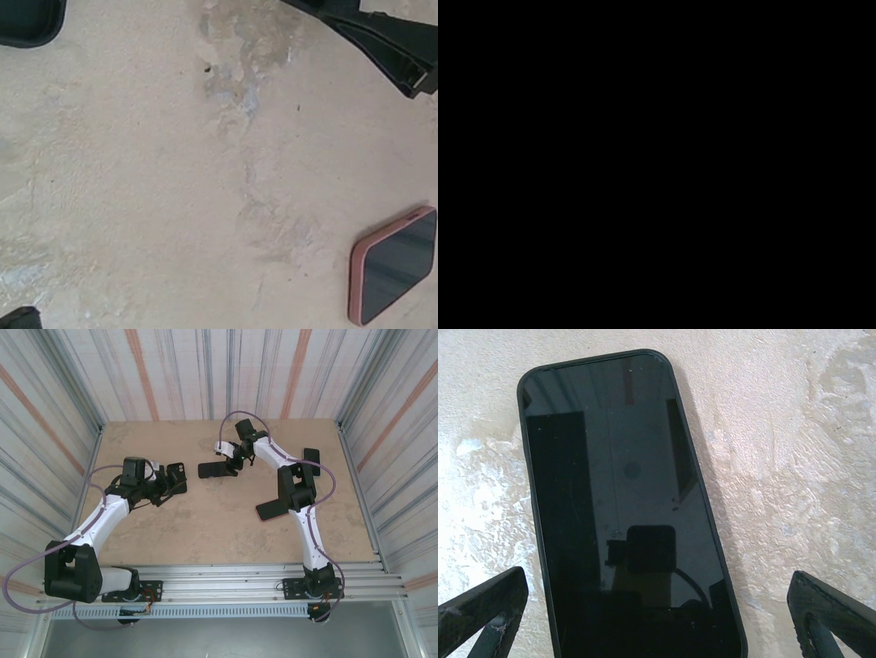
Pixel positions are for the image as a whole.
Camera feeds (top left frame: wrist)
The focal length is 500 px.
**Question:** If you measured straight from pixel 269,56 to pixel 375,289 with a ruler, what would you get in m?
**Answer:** 0.23 m.

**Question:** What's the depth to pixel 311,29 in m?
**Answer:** 0.32 m.

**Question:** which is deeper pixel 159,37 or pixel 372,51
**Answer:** Pixel 372,51.

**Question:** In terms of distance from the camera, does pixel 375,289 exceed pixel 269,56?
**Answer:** Yes.

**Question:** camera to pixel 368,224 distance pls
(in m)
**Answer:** 0.41 m.

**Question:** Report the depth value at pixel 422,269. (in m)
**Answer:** 0.48 m.

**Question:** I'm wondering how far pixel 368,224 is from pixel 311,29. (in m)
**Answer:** 0.18 m.

